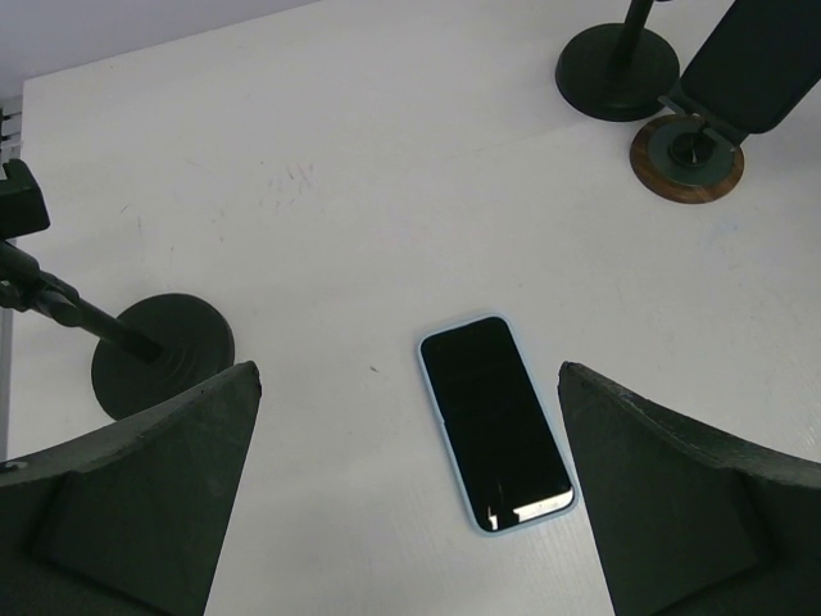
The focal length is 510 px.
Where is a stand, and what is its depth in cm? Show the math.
Position in the image: (617, 67)
Edge pixels: (570, 103), (667, 42)
Size in pixels = √((667 - 570)² + (103 - 42)²) = 115 px
True size ≈ 11.2 cm
Depth = focal length × true size / size in pixels = 510 × 11.2 / 115 = 49.7 cm
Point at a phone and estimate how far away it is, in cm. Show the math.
Position in the image: (508, 465)
Edge pixels: (454, 327), (530, 522)
Size in pixels = √((530 - 454)² + (522 - 327)²) = 209 px
True size ≈ 14.6 cm
Depth = focal length × true size / size in pixels = 510 × 14.6 / 209 = 35.6 cm
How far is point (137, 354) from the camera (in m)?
0.369
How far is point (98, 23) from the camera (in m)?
0.521
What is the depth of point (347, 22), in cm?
53.5
